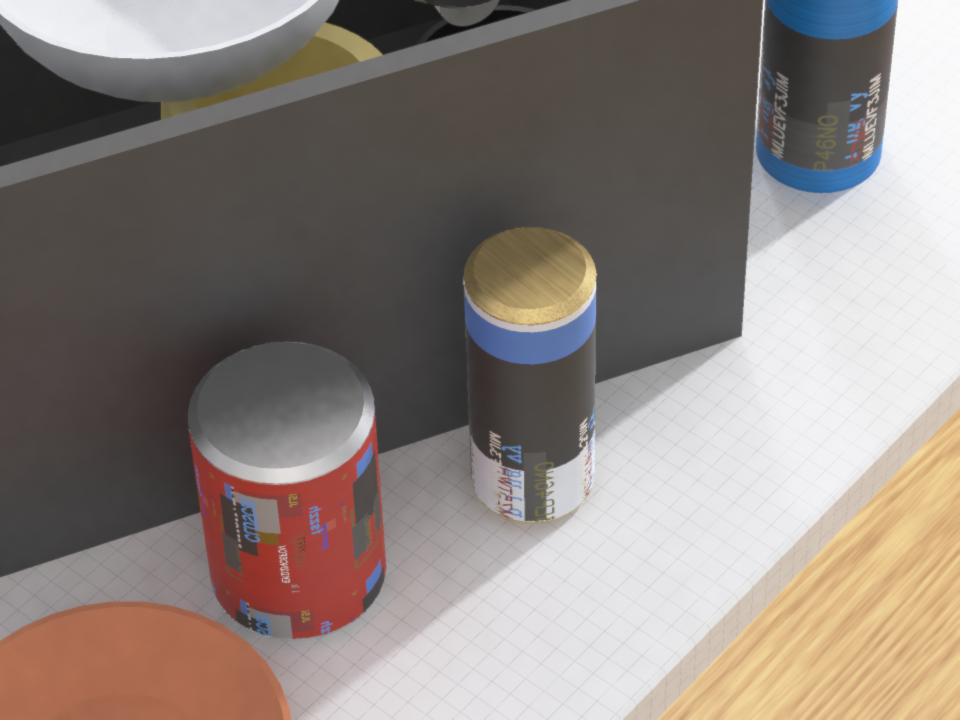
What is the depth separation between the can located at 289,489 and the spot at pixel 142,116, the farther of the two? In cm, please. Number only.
28
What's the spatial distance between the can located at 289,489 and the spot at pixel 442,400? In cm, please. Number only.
15
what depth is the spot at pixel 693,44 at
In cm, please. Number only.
121
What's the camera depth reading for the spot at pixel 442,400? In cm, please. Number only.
131
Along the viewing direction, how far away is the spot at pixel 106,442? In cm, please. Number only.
124
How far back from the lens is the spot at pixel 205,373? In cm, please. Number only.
123
